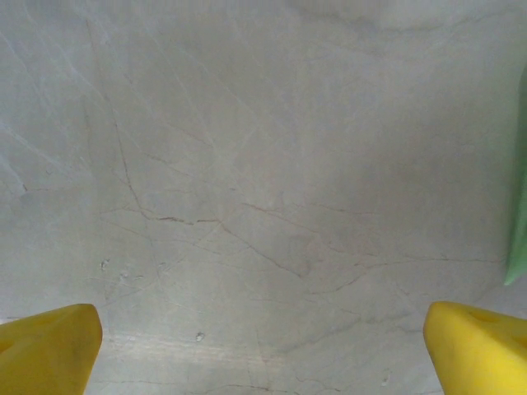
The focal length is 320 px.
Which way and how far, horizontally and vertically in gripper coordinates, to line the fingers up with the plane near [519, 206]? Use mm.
201 mm right and 41 mm down
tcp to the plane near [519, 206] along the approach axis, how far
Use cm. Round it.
15 cm
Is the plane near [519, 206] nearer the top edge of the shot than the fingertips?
yes
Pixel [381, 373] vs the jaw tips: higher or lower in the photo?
lower
